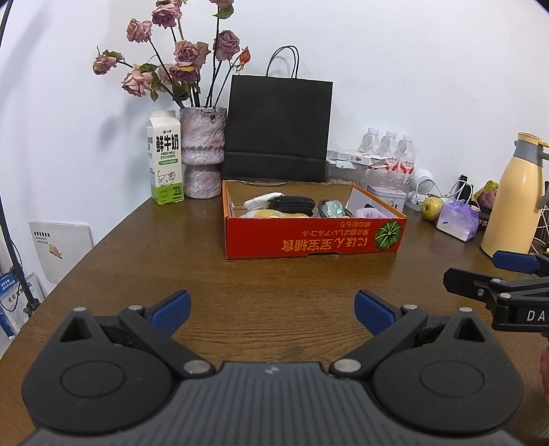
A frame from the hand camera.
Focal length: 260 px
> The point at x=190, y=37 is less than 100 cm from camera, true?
Yes
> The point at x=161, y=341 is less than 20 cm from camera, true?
Yes
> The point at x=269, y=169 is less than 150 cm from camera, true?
Yes
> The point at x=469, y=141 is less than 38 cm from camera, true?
No
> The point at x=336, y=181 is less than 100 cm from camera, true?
Yes
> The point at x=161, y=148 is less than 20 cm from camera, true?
No
